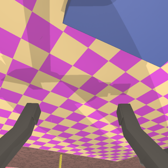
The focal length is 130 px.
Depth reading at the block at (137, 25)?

6 cm.

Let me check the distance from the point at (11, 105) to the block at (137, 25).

16 cm.

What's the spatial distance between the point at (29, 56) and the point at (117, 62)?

7 cm.

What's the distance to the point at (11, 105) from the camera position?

16 cm.

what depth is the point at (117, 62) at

11 cm.

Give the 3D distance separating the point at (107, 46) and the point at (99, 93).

6 cm.

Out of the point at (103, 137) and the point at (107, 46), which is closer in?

The point at (107, 46).

